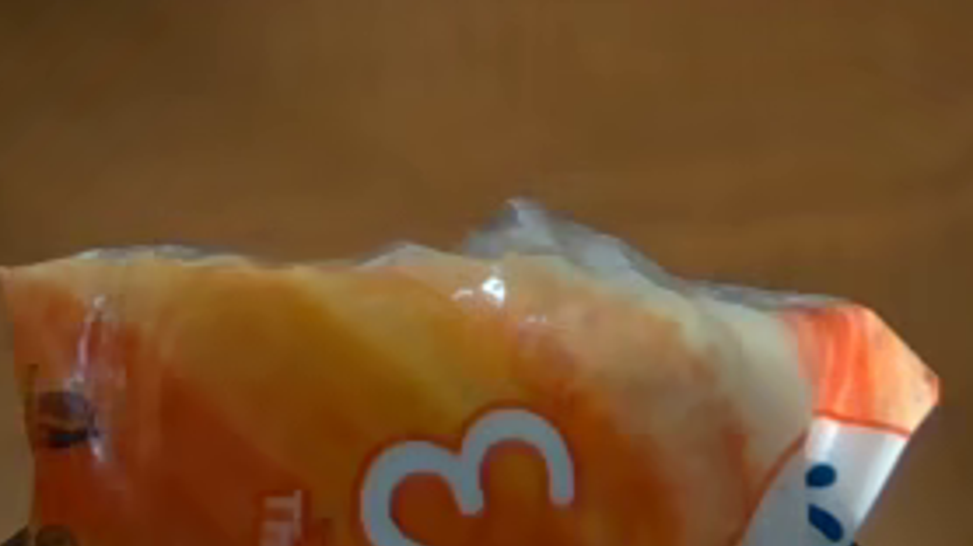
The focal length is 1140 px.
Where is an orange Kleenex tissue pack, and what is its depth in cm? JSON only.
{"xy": [456, 488], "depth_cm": 6.9}
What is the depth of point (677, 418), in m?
0.073
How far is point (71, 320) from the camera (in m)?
0.075
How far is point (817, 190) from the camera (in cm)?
41.7
